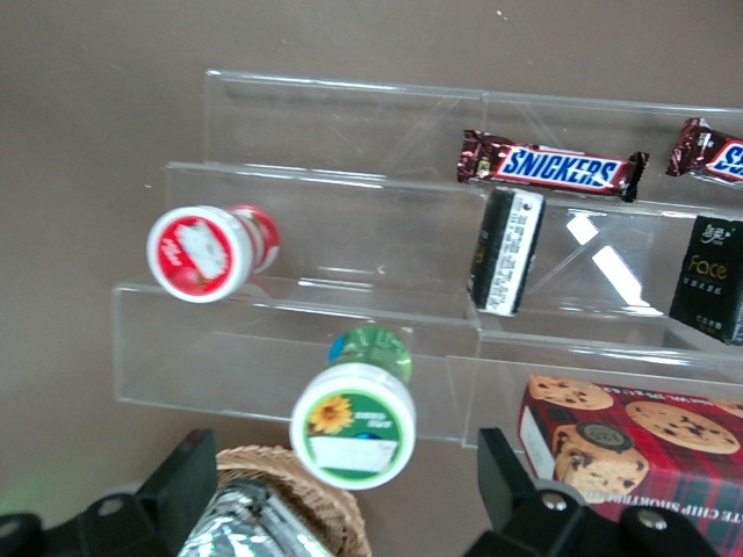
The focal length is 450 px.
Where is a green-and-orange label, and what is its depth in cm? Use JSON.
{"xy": [354, 422], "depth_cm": 19.6}
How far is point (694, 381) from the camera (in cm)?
28.0
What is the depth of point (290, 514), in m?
0.40
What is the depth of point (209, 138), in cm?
40.5
